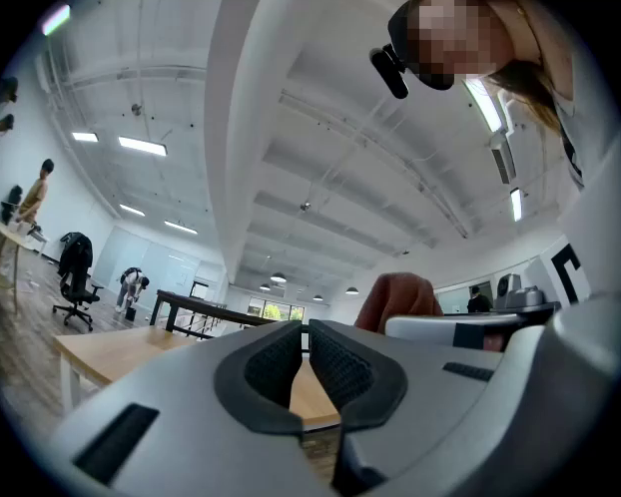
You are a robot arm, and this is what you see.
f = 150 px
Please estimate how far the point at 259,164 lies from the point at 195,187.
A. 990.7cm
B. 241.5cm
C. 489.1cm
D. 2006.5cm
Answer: B. 241.5cm
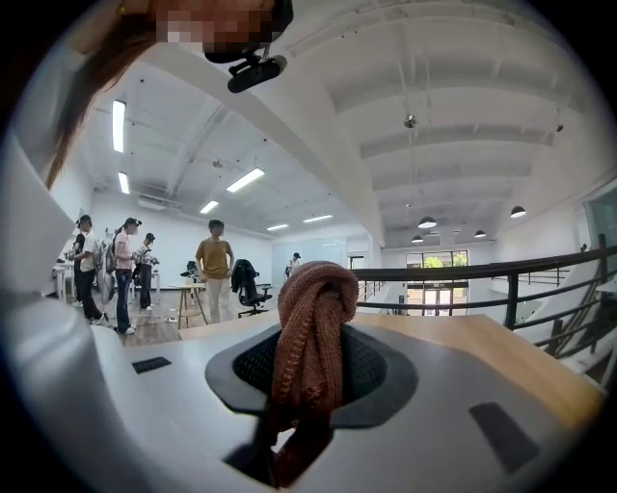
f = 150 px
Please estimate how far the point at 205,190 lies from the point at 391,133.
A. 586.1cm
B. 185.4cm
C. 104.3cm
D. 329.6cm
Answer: A. 586.1cm
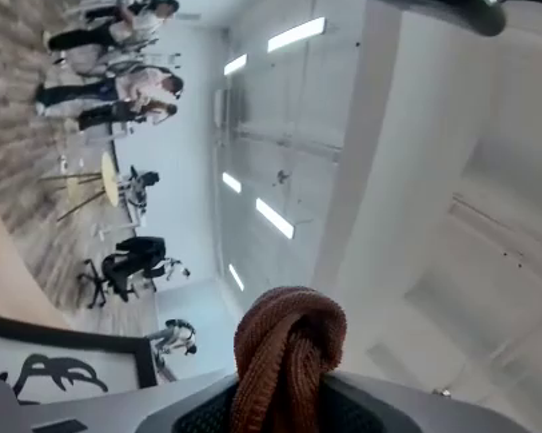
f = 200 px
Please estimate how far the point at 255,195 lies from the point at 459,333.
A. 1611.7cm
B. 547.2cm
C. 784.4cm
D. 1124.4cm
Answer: B. 547.2cm
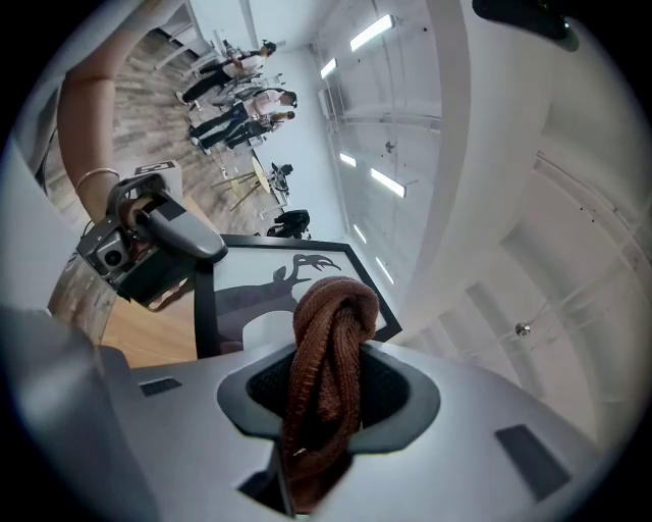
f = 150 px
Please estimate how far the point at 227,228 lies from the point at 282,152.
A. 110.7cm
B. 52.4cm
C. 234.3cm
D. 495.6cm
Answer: D. 495.6cm
